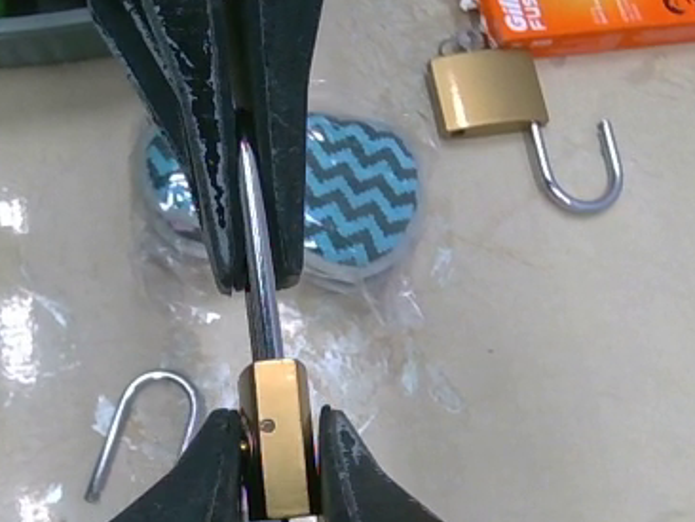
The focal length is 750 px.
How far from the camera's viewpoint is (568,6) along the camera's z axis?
0.492 meters

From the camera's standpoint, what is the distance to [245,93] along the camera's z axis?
0.455 feet

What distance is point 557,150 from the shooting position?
48.5 cm

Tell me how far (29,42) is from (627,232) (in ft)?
1.209

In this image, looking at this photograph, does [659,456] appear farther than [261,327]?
Yes

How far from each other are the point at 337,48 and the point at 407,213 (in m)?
0.148

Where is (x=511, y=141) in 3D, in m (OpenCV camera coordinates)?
(0.101, -0.073, 0.483)

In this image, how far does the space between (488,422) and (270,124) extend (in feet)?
1.057

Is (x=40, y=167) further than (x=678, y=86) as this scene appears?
No

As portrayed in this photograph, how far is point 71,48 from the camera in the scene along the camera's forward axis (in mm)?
436

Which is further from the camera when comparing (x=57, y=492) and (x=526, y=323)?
(x=526, y=323)

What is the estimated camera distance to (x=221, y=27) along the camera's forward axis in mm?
131

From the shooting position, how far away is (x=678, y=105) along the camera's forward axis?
1.669 feet

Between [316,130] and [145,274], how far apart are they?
0.126 metres

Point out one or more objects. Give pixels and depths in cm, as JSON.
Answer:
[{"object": "steel shackle", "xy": [259, 276], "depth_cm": 14.0}, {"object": "brass padlock", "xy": [281, 437], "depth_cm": 12.1}]

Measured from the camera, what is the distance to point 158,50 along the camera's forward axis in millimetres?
135

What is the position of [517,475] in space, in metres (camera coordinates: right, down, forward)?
(0.094, 0.119, 0.413)

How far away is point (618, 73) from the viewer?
0.511 metres
